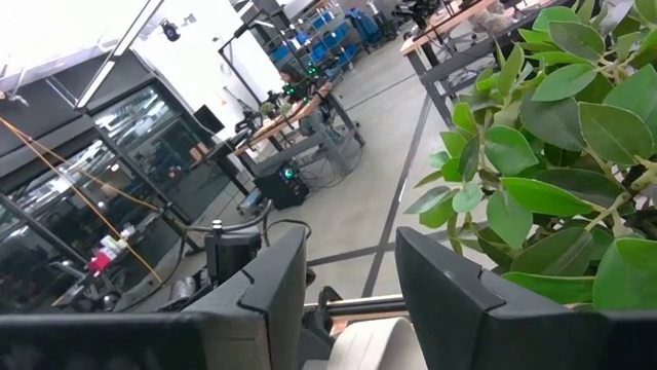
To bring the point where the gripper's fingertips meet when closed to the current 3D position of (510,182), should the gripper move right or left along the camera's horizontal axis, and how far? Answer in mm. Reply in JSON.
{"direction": "right", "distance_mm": 75}

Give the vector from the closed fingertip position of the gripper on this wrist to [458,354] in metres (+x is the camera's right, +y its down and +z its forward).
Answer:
(0.016, 0.017, -0.042)

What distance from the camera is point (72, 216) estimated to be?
407.7 cm

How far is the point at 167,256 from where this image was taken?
441.2 centimetres

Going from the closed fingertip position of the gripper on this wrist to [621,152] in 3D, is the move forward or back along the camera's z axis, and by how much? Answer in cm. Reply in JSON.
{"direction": "forward", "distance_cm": 2.8}

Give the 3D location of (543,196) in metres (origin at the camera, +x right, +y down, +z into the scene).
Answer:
(0.100, 0.007, 0.152)

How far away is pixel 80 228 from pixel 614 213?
507.8cm

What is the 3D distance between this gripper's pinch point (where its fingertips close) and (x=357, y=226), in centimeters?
263.0

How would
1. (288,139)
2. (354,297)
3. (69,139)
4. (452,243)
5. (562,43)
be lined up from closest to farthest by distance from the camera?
(562,43), (452,243), (354,297), (288,139), (69,139)

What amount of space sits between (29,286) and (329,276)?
358.4 cm

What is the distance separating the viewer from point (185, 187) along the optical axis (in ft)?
16.426

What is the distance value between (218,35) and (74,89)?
2.267 m

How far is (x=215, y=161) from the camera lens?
4319 millimetres

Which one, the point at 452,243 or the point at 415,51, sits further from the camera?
the point at 415,51

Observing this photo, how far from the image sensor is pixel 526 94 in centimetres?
19.5

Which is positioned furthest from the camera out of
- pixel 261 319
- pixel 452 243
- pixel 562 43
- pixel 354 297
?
pixel 354 297

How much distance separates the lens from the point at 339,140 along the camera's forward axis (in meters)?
3.855

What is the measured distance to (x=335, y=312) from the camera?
757mm

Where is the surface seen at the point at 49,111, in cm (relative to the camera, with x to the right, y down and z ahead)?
(-362.4, -91.4, 432.1)

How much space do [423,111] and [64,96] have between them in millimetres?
4709

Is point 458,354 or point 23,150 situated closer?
point 458,354

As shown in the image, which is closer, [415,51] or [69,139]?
[415,51]

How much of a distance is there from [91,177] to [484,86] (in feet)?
17.090

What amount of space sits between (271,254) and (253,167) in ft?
12.620

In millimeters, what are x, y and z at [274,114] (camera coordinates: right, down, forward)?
(-607, -781, 3905)

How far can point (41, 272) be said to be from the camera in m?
3.749

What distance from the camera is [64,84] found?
451.9cm
